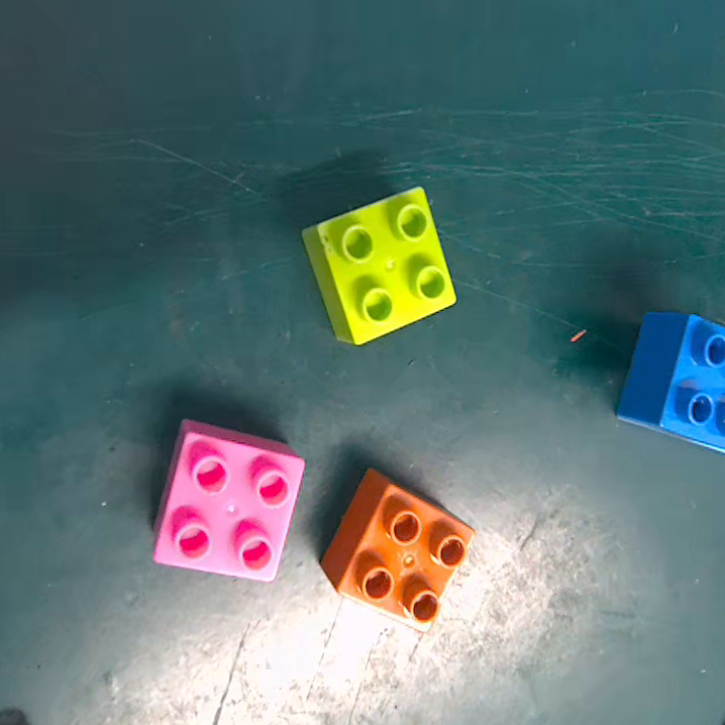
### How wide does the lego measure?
about 35mm

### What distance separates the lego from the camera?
about 179mm

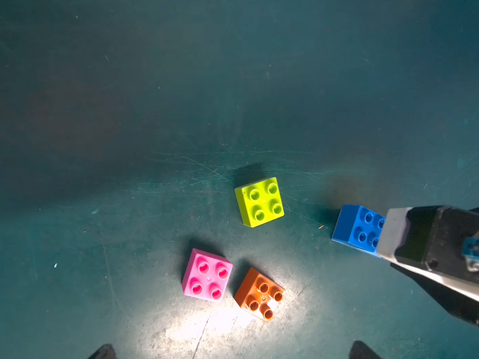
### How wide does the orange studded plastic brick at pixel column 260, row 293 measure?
about 37mm

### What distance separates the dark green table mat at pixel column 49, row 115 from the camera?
about 155mm

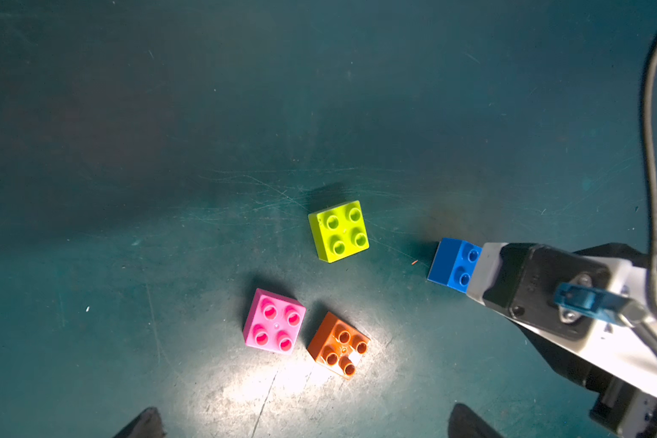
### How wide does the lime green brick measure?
about 35mm

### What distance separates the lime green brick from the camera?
about 187mm

